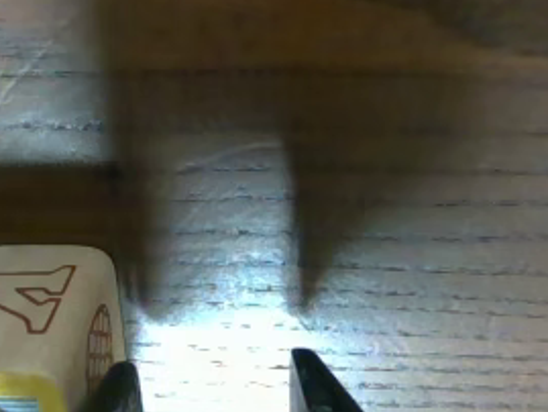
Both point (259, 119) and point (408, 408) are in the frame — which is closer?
point (259, 119)

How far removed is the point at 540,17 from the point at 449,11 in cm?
1.2

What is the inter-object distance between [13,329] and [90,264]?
0.018m

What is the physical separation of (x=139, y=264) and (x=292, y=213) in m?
0.025

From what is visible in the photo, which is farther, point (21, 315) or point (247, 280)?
point (247, 280)

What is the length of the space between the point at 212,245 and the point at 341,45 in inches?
1.40

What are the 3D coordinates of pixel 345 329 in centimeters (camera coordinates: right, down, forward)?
(1.1, 2.0, 10.9)

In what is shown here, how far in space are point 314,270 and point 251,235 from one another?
0.45 inches

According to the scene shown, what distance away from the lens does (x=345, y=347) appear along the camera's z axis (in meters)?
0.111

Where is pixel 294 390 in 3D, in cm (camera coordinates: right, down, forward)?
(0.2, 2.3, 8.6)

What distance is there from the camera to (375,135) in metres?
0.095

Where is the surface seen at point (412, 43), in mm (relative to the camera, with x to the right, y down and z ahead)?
(18, -22, 90)

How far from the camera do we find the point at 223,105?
0.304 feet

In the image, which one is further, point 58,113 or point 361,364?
point 361,364

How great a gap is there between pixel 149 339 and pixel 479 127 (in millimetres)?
61

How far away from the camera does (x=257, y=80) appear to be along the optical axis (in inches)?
3.60

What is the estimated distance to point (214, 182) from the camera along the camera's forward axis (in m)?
0.098

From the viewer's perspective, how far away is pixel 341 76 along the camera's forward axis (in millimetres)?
92

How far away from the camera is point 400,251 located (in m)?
0.103

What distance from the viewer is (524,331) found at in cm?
11.0

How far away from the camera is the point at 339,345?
11.1 centimetres
